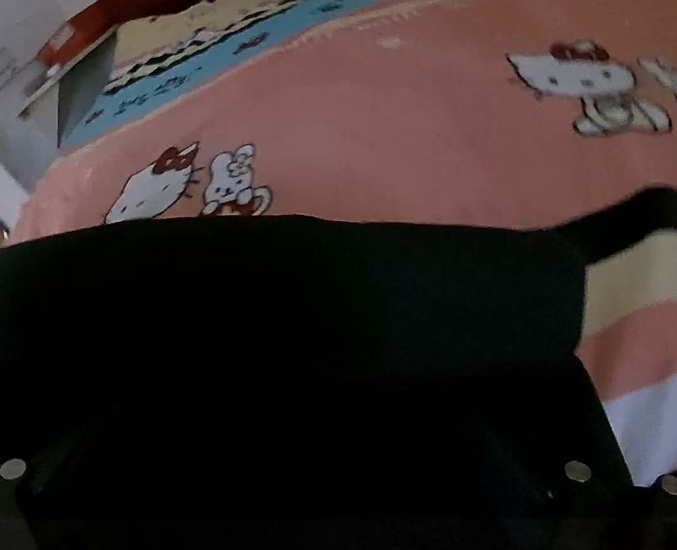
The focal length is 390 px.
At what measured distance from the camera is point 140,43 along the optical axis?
1000 millimetres

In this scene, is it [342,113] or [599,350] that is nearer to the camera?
[599,350]

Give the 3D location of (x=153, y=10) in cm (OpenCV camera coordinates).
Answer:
(-60.8, -92.5, 101.4)

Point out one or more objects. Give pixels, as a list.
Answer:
- black garment (264, 326)

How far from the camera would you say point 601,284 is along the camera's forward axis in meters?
0.20

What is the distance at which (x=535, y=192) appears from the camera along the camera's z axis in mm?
262

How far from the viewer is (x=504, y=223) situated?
25.5 cm

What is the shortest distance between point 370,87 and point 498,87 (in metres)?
0.15

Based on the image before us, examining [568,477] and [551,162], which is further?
[551,162]

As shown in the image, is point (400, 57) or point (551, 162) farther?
point (400, 57)

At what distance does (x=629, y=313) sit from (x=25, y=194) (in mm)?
1454

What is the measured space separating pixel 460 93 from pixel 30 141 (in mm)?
1336

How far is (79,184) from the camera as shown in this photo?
0.57m

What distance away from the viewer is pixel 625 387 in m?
0.16

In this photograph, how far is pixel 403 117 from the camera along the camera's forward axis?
1.205 ft

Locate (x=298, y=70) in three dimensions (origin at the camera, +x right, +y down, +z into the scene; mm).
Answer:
(-53, -303, 523)

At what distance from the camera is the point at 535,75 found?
0.35 metres

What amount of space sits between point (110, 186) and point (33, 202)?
36.0 cm
